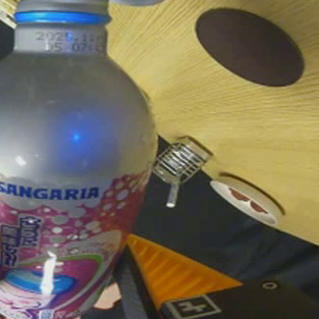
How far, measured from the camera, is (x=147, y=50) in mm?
355

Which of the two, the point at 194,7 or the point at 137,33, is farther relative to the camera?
the point at 137,33

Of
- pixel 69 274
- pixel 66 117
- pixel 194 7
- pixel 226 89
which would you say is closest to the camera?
pixel 66 117

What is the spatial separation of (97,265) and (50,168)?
0.05m

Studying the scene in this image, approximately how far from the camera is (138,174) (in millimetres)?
95

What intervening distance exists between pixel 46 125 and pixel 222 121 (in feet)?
1.12

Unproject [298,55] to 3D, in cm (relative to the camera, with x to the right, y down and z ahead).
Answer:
(10.7, -7.7, 20.6)

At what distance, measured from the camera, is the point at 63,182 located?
78mm

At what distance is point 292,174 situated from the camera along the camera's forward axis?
388mm

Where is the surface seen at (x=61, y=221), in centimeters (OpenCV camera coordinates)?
(-2.6, 2.0, 8.6)

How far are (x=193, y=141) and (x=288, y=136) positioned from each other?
23.0cm

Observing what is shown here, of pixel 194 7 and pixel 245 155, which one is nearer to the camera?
pixel 194 7

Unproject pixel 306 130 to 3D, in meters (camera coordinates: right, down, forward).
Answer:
(0.144, -0.026, 0.283)

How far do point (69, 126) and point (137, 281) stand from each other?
70 mm

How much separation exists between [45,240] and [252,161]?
1.279 feet

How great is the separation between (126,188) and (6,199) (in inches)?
1.35

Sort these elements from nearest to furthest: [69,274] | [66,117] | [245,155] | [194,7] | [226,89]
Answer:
[66,117], [69,274], [194,7], [226,89], [245,155]

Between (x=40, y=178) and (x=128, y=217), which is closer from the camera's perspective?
(x=40, y=178)

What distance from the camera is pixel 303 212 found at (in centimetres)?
46.6

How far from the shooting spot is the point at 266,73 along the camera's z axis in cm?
25.1

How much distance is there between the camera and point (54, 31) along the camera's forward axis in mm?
77

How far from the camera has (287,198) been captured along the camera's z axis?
472 millimetres

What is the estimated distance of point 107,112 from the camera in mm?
82
